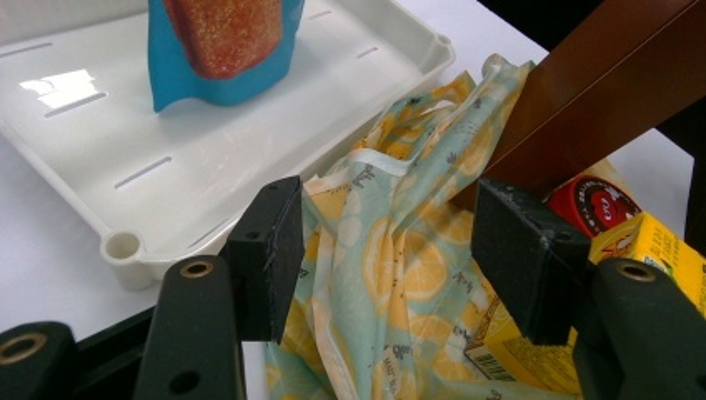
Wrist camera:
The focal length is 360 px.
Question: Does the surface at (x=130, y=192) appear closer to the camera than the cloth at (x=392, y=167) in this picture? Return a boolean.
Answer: False

